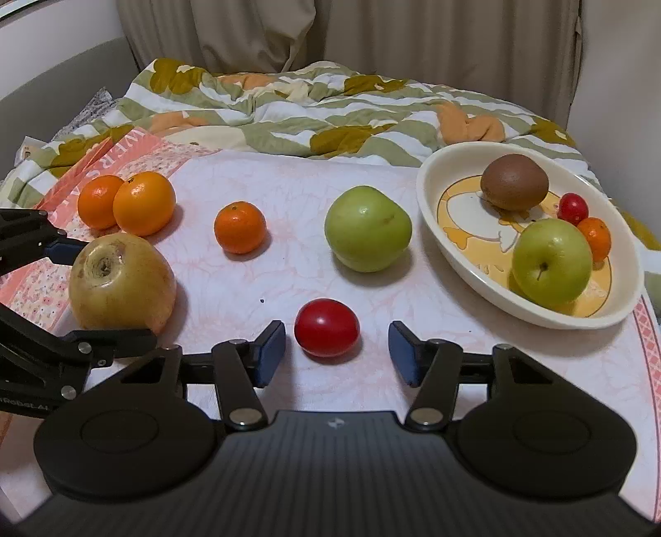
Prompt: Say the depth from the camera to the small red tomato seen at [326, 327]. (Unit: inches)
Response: 5.2

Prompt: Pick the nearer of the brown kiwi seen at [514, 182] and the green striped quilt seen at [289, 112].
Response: brown kiwi

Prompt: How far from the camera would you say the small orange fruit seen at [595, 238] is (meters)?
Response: 0.171

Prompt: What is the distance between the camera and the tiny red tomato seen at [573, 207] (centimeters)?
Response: 20.4

